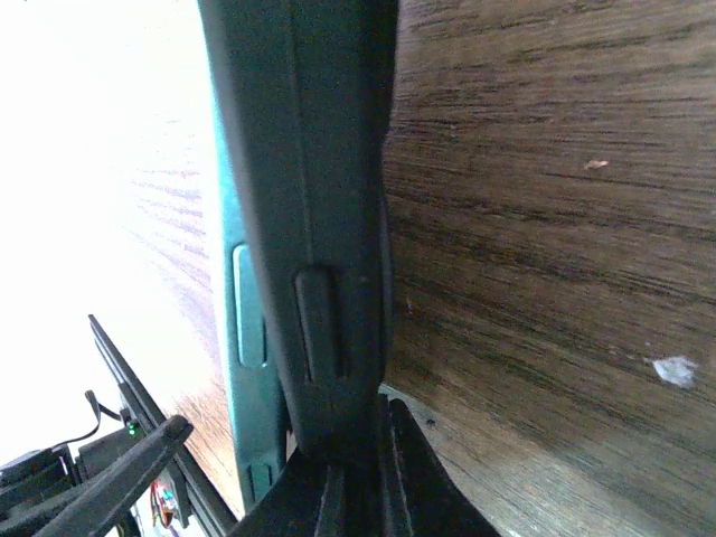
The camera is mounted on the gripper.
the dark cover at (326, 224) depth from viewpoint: 4.4 cm.
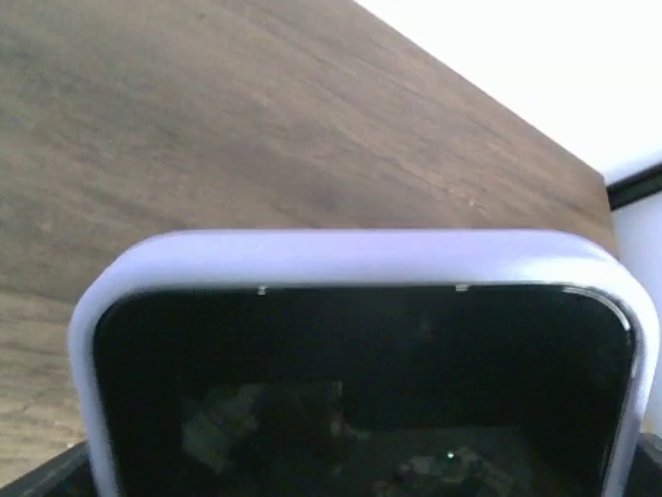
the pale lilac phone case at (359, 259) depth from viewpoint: 7.0 cm.
